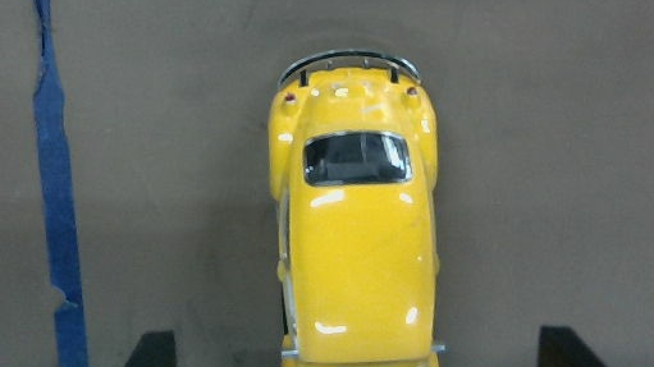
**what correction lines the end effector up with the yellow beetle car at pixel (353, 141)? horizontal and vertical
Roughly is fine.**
Left by 0 inches, up by 2 inches.

